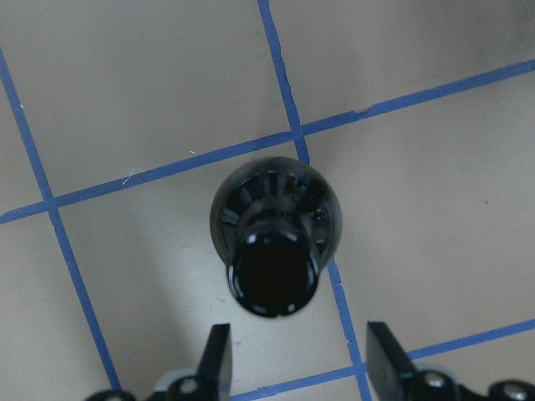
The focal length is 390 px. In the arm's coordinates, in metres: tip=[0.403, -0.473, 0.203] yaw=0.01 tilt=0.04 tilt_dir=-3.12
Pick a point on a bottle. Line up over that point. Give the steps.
Bottle: at (276, 216)
Where the gripper would land: (290, 241)
Gap right in the image ≈ -0.009 m
Gap up in the image ≈ 0.052 m
Image right, in the arm's axes = (cos(yaw), sin(yaw)) = (cos(0.01), sin(0.01)) = (1.000, 0.010)
Image up, in the arm's axes = (-sin(yaw), cos(yaw)) = (-0.010, 1.000)
Move = gap right × image right + gap up × image up = -0.009 × (1.000, 0.010) + 0.052 × (-0.010, 1.000) = (-0.010, 0.052) m
Target = tip + move = (0.403, -0.473) + (-0.010, 0.052) = (0.393, -0.421) m
Length of the move = √((-0.010)² + 0.052²) = 0.053 m
Lined up before the move (within 0.02 m)? 0.053 ≥ 0.02, so no
